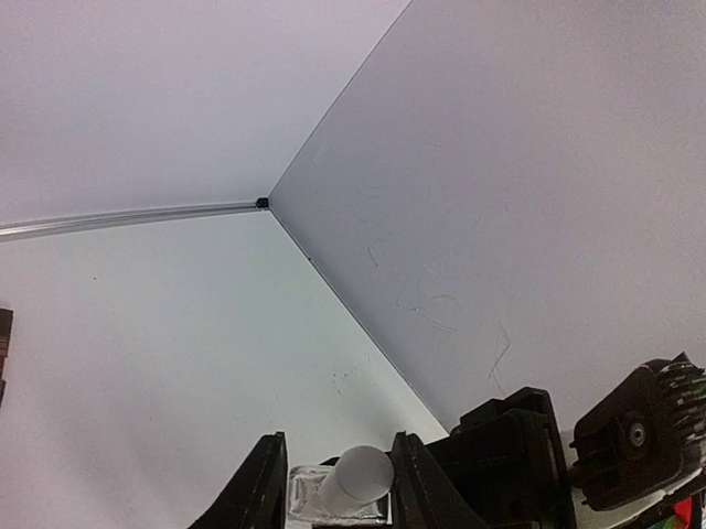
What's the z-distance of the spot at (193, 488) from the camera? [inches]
I'd estimate 14.5 in.

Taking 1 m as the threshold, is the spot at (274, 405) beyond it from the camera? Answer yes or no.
No

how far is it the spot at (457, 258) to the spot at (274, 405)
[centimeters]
~42.0 cm

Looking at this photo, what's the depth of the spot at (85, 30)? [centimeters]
32.5 cm from the camera.

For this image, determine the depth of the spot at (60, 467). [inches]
It's 11.2 in away.

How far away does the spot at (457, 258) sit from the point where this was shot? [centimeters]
It's about 69.1 cm away.

